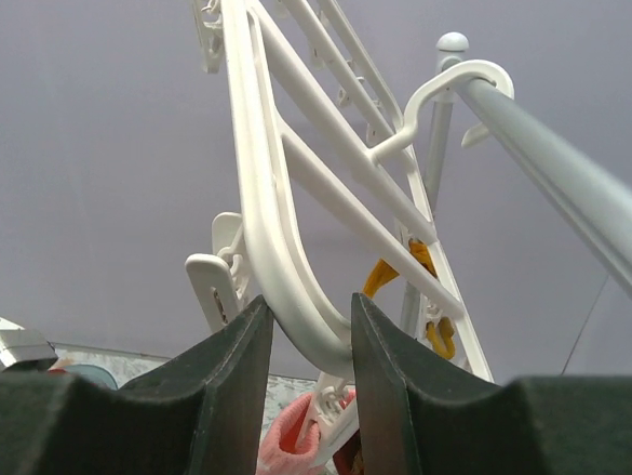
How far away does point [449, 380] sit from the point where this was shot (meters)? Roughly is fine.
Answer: 0.07 m
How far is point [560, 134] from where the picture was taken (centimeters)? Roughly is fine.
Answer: 54 cm
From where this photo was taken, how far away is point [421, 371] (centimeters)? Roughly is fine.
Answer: 8 cm
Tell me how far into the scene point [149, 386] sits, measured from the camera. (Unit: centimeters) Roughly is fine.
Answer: 7 cm
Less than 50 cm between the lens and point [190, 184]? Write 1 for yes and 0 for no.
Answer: 0
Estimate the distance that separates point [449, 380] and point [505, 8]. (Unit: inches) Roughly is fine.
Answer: 21 in
